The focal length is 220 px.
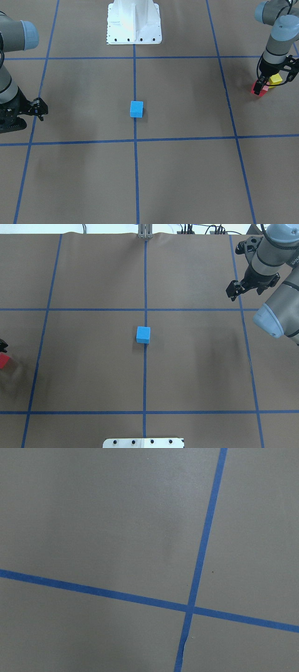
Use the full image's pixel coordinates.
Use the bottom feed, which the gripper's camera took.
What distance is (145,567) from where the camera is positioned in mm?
301

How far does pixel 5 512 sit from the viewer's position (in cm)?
27.9

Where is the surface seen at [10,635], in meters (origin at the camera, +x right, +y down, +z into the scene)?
(-0.181, 0.100, 0.279)

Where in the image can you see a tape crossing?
(190,608)

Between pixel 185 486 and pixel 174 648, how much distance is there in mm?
230

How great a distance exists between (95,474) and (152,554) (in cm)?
13.5

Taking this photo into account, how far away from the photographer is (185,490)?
30.7cm

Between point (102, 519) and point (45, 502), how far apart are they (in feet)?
0.253

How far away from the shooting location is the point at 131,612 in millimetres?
298

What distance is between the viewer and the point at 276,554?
12.61 inches

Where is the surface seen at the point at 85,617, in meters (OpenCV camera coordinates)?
(-0.087, 0.079, 0.291)

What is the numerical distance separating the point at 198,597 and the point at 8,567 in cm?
25.7

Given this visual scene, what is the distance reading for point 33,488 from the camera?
0.284 meters

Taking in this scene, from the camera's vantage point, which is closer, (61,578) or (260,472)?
(61,578)

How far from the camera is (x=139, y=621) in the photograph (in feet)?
0.981

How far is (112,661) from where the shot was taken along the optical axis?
0.968 feet

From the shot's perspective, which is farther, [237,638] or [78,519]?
[237,638]
